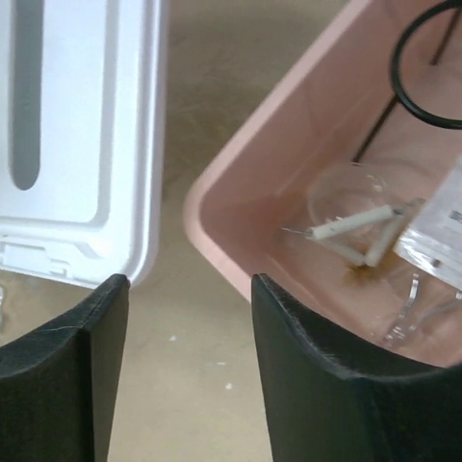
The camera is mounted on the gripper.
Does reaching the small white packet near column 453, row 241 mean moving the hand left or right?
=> right
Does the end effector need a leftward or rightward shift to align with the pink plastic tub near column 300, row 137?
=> right
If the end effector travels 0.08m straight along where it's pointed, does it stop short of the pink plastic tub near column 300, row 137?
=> yes
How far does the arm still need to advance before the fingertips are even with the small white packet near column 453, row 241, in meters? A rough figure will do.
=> around 0.10m
